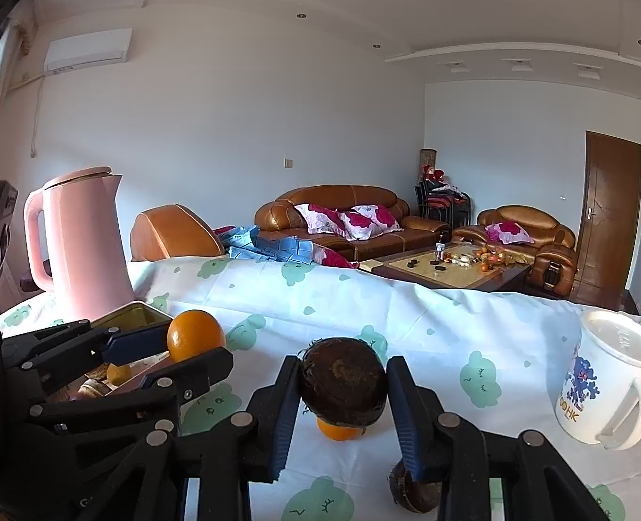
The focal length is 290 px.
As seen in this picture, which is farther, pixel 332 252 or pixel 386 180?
pixel 386 180

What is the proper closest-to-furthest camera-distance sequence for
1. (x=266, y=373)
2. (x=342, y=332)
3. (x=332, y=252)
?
(x=266, y=373)
(x=342, y=332)
(x=332, y=252)

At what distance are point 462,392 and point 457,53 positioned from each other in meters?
4.114

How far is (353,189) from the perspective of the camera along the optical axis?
3253 millimetres

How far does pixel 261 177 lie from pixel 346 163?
45.00 inches

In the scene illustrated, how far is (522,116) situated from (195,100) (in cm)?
402.6

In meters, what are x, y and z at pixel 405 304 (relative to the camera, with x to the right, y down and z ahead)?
(0.094, 0.048, 0.310)

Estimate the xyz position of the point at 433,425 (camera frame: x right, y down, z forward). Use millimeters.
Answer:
(32, 47, 69)

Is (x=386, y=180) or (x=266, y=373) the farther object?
(x=386, y=180)

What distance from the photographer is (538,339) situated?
0.238 m

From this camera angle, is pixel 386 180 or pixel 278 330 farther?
pixel 386 180

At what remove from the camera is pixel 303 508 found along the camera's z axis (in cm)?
12.7

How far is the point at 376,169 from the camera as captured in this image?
3.697 m

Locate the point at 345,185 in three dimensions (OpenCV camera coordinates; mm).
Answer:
(295, -917, 3423)

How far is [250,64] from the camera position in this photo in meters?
2.362

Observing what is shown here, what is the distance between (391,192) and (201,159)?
2.402 meters

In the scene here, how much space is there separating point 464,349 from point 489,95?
15.037 ft

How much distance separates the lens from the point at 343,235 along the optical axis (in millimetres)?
2500

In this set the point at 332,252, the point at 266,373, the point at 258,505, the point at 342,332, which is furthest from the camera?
the point at 332,252

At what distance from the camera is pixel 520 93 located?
2.886 m

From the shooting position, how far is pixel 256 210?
279.3cm

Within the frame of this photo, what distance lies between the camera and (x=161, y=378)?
103mm

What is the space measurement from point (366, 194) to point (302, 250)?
78.22 inches
